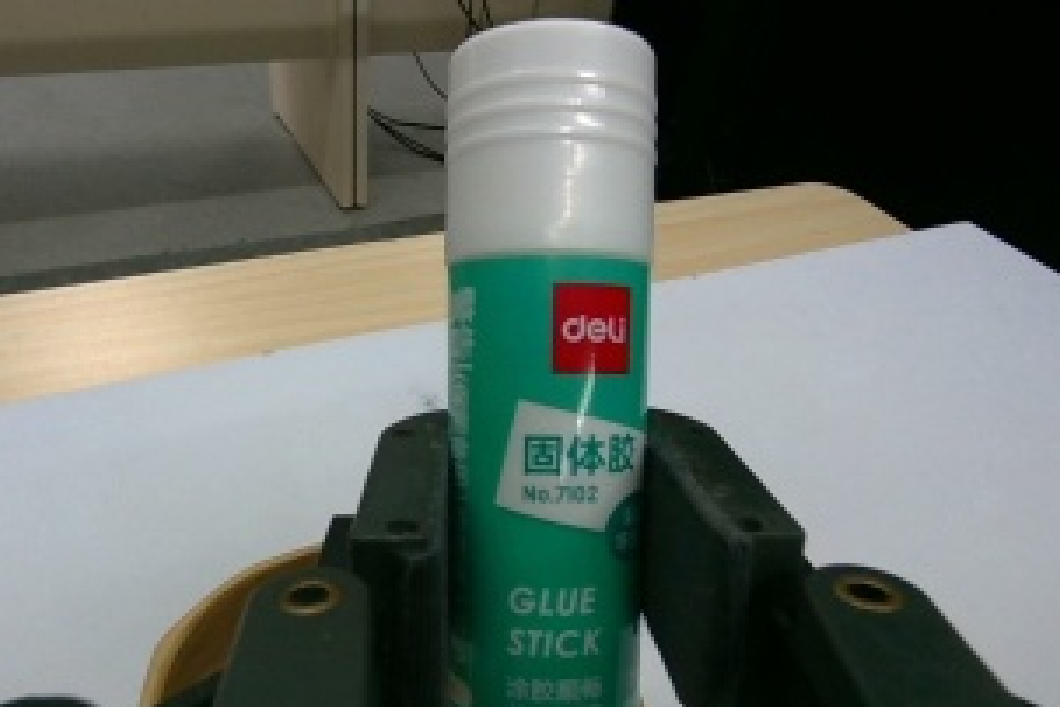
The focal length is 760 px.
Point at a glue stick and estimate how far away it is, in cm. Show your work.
Position in the image: (547, 243)
Edges: (453, 428), (641, 428)
Size in pixels = 641 - 453 = 188 px
Actual size ~ 1.9 cm
Depth = focal length * actual size / size in pixels = 760 * 1.9 / 188 = 7.7 cm
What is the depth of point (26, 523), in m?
0.221
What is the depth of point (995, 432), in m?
0.298
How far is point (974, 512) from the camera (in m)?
0.264
